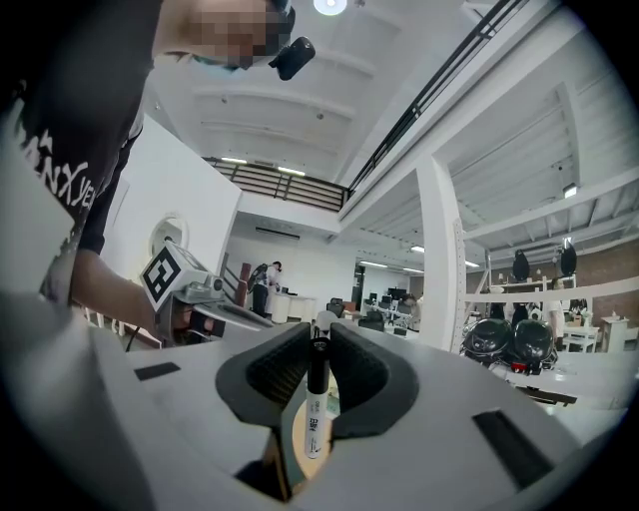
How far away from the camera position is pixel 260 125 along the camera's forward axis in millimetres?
4353

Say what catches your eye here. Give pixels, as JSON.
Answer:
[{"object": "black cap", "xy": [319, 371]}]

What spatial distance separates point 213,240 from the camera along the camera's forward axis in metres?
1.449

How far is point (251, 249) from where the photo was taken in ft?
13.574

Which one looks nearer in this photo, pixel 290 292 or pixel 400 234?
pixel 400 234

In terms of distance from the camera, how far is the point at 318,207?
3602 mm

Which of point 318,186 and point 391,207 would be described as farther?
point 318,186

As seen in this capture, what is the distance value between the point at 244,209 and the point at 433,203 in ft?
11.118

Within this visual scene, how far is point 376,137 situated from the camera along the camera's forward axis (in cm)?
365.1

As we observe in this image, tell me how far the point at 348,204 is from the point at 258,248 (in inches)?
110.85

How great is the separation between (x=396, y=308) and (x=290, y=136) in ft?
23.755

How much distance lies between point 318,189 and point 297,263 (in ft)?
7.052

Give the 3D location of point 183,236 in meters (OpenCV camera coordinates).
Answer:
(-1.501, -0.182, 1.327)

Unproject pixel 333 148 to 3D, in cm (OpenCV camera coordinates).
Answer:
(53.6, -396.9, 507.7)

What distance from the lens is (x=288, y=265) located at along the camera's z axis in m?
4.284

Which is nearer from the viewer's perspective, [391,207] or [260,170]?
[391,207]

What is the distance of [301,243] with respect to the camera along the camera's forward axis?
4475mm

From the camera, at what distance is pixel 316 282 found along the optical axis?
438.7 cm
